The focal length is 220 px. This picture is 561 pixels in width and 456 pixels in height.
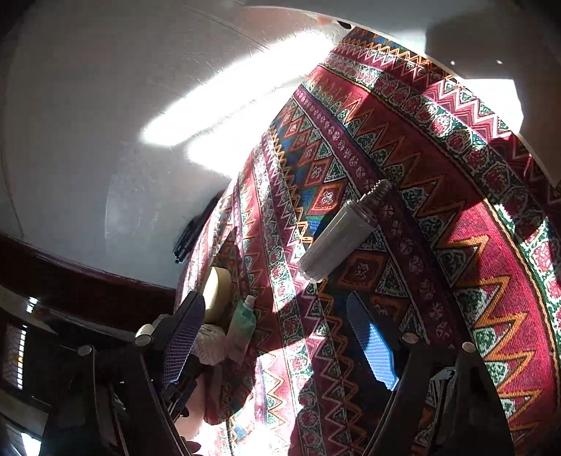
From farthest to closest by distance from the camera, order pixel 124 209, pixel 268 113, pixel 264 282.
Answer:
pixel 124 209 → pixel 268 113 → pixel 264 282

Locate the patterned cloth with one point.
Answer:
[408,192]

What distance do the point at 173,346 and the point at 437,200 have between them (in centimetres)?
17.3

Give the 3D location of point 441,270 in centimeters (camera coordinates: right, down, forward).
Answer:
(10.3, 2.6, 11.3)

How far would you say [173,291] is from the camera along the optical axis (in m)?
1.029

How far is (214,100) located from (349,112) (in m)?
0.367

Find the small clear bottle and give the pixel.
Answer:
[339,236]

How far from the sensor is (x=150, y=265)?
862 millimetres

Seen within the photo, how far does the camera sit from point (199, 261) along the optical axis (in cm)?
54.3

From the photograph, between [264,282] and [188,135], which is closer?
[264,282]

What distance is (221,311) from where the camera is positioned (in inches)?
13.49

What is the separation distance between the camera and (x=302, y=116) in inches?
12.59

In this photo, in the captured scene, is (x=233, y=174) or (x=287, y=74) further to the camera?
(x=233, y=174)

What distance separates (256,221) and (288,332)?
18.1 centimetres

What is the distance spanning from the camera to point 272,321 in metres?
0.239

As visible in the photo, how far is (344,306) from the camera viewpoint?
0.555ft

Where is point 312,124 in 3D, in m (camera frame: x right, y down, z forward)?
(0.045, -0.145, 0.290)

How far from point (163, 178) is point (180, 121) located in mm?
187

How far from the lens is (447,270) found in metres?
0.110
